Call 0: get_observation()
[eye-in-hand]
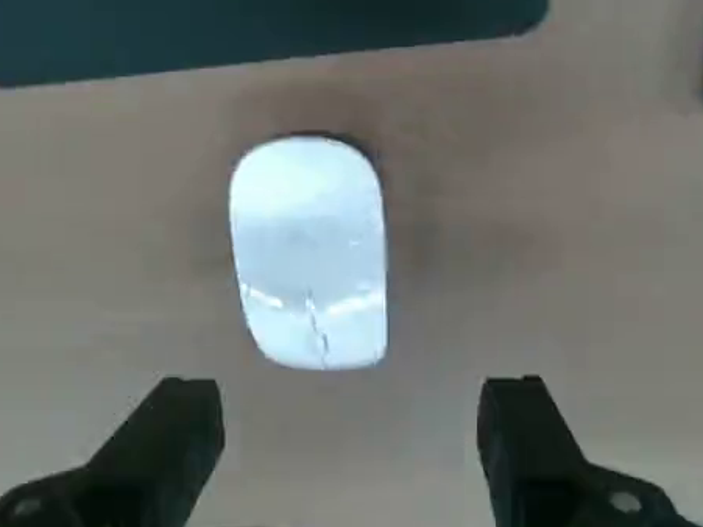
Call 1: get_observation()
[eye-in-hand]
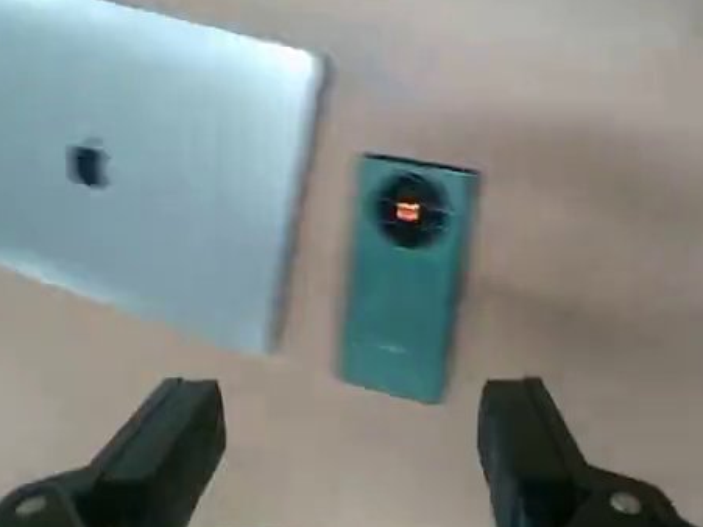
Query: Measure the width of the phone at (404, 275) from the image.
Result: 7.3 centimeters
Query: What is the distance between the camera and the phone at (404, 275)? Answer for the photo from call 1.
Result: 38.2 centimeters
